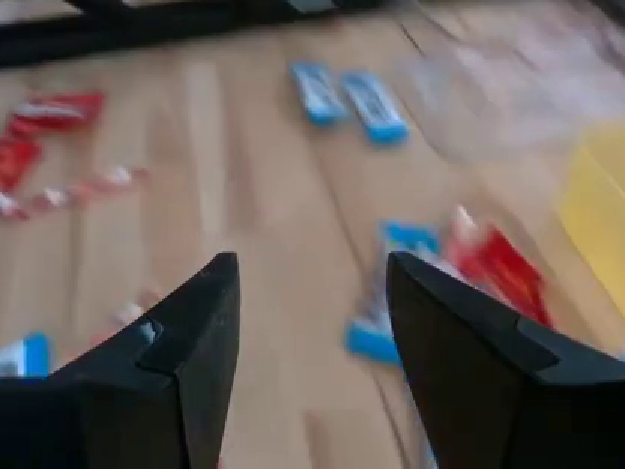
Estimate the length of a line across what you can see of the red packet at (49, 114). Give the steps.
True size: about 8.3 cm
Opposite edges: (8, 120), (100, 107)
Apparent size = sqrt((100 - 8)^2 + (120 - 107)^2) = 93 px
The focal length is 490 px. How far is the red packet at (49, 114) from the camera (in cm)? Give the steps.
Distance = focal length * true size / apparent size = 490 * 8.3 / 93 = 43.7 cm
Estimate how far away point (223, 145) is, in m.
0.416
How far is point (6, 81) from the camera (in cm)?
51.0
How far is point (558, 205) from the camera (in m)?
0.347
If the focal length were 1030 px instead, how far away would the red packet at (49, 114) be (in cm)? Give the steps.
Distance = focal length * true size / apparent size = 1030 * 8.3 / 93 = 91.9 cm
